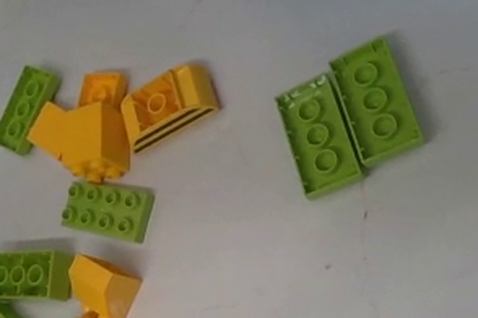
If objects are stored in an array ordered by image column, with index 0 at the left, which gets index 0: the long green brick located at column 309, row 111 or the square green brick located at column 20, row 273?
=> the square green brick
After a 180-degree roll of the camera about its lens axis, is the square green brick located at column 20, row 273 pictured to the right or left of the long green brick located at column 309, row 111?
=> right
